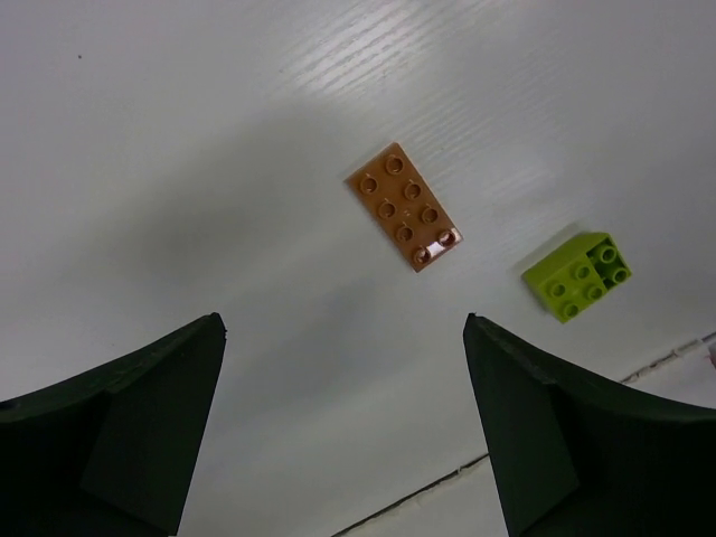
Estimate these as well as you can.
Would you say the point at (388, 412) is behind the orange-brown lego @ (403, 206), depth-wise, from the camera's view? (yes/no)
yes
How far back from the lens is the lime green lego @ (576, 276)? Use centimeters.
23.6 centimeters
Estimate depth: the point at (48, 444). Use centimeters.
6.6 centimeters
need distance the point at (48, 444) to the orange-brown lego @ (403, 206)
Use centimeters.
18.5 centimeters
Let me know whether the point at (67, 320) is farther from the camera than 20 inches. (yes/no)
no
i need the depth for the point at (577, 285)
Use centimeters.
24.2 centimeters
